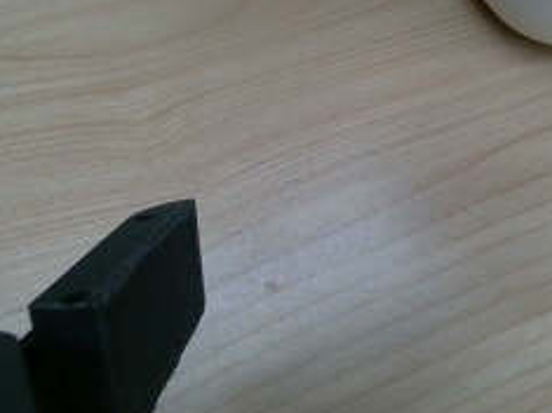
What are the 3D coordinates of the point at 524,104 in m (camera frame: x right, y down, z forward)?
(0.086, -0.035, 0.165)

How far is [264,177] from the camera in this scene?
15.7 centimetres

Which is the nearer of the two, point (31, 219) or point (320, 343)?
point (320, 343)

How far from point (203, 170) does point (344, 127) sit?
0.153ft

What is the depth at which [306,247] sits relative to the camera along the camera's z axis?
0.144 metres

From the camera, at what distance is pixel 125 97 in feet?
0.575

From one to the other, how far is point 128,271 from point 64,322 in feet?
0.034

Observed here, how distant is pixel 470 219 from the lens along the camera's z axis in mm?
145

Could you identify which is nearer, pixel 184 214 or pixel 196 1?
pixel 184 214

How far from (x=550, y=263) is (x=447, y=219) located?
0.104ft

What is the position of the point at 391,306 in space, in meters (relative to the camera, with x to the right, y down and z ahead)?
(0.031, 0.027, 0.134)

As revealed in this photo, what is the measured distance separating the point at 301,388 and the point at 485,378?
4.6 centimetres

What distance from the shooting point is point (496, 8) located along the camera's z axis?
0.565ft

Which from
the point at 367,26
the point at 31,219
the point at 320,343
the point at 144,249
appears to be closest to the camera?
the point at 144,249

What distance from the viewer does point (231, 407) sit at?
0.408 ft

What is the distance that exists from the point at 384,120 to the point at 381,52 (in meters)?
0.032

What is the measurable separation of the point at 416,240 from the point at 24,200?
0.113 metres

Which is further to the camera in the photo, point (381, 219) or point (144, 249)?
point (381, 219)

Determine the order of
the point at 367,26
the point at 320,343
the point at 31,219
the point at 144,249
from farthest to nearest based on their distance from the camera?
the point at 367,26 > the point at 31,219 > the point at 320,343 > the point at 144,249

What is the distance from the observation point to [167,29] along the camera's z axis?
19.1 centimetres

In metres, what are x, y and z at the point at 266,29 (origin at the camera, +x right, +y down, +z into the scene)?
(-0.003, -0.065, 0.189)

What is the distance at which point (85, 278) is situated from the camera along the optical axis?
0.074 meters

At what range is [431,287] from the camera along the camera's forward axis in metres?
0.135
